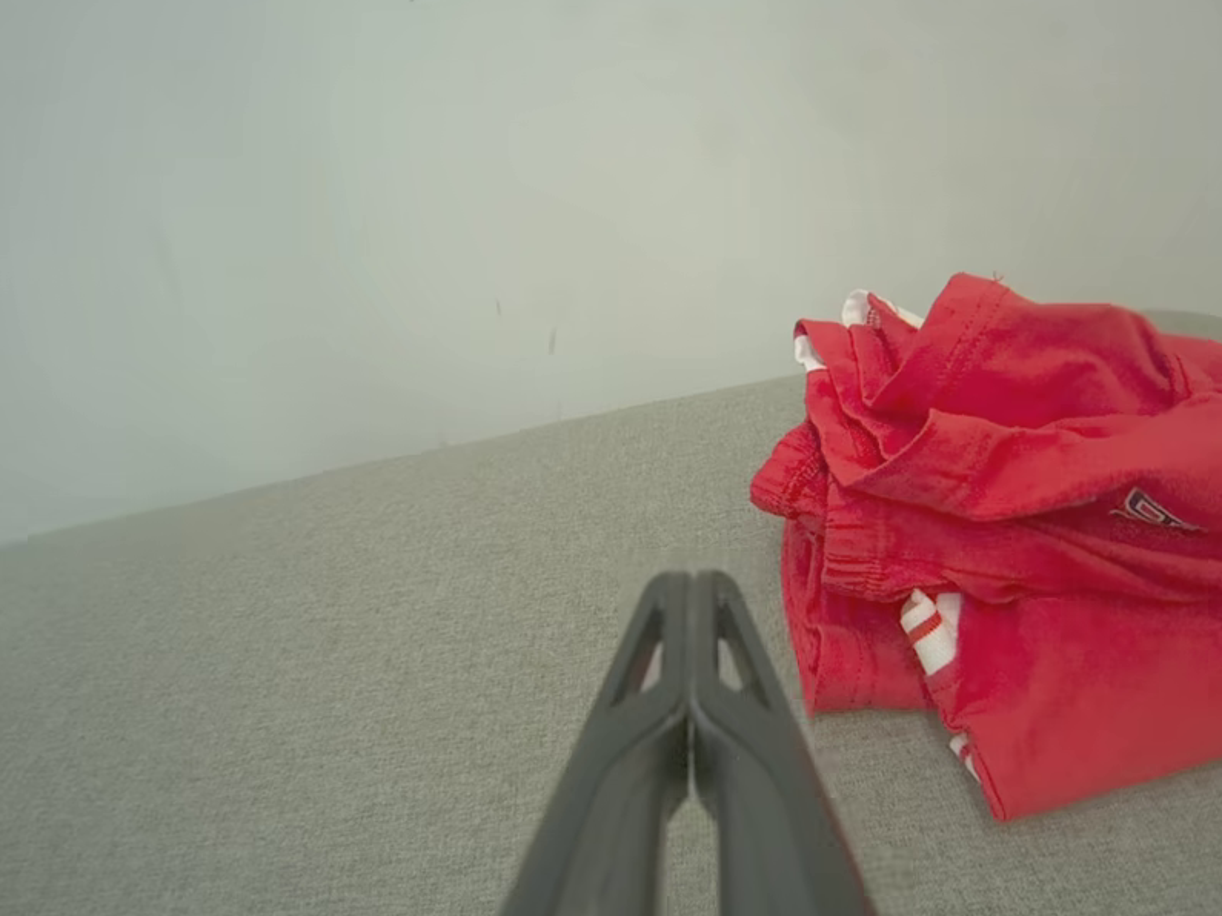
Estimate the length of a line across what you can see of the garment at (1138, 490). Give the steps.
Physical span ~ 13.8 cm
Endpoints: (1083, 304), (1217, 758)
Span in the image = sqrt((1217 - 1083)**2 + (758 - 304)**2) = 473 px
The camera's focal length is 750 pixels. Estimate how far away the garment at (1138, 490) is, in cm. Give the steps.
Distance from the camera = focal length * physical span / span in the image = 750 * 13.8 / 473 = 21.9 cm
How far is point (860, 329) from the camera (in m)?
0.288
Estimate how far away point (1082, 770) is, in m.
0.187
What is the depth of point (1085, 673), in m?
0.200
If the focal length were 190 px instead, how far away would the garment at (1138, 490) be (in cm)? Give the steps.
Distance from the camera = focal length * physical span / span in the image = 190 * 13.8 / 473 = 5.5 cm
